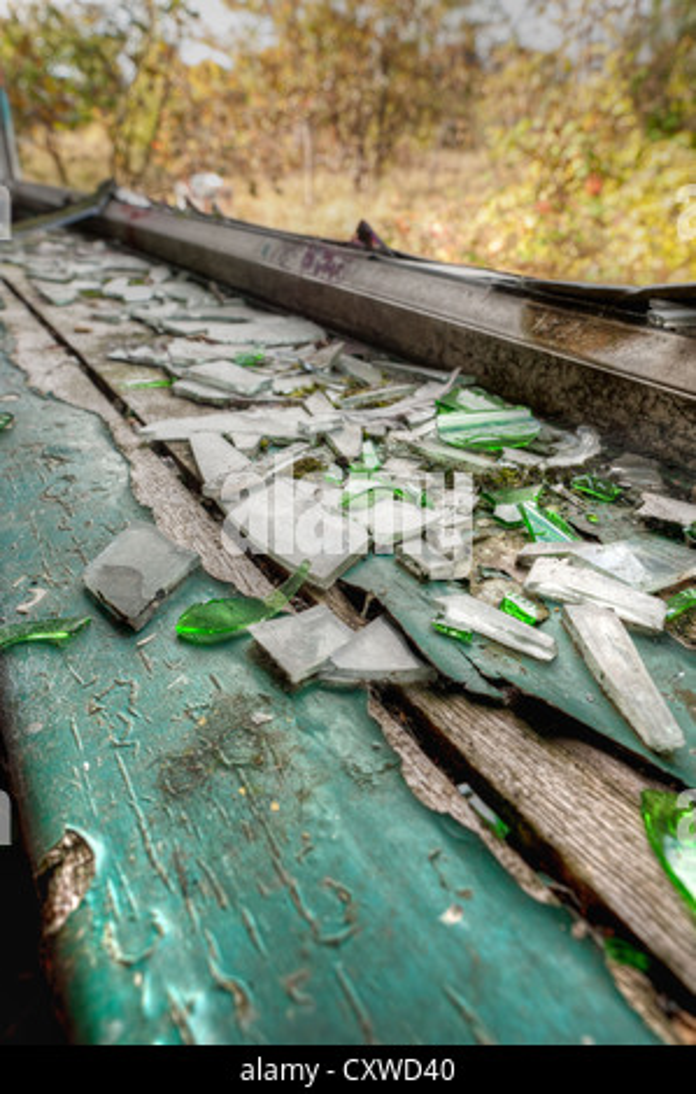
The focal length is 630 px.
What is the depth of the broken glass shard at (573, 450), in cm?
38.9
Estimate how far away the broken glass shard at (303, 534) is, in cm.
30.7
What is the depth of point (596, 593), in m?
0.27
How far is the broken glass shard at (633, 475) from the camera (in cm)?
36.3
